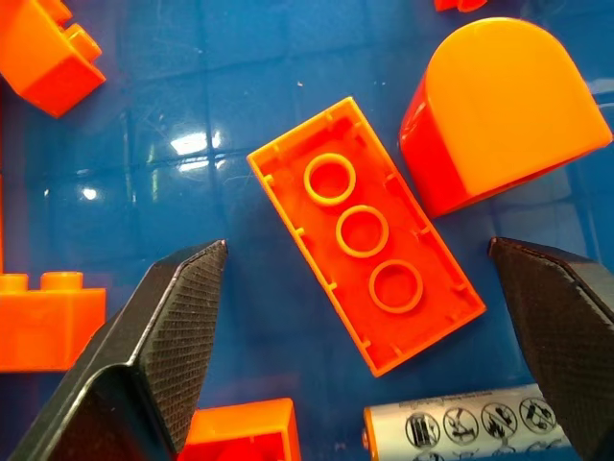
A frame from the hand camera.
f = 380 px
please estimate depth for point <116, 339>
Report lengths in millimetres. Format: JSON
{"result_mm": 61}
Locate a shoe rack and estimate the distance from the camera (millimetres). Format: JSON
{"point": null, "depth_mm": null}
Find the depth of the upturned brick at <366, 236>. Report lengths in millimetres. Format: JSON
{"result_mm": 99}
Based on this photo, what's the distance between point <40, 31> and point <135, 174>? Report lengths in millimetres. Format: JSON
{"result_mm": 45}
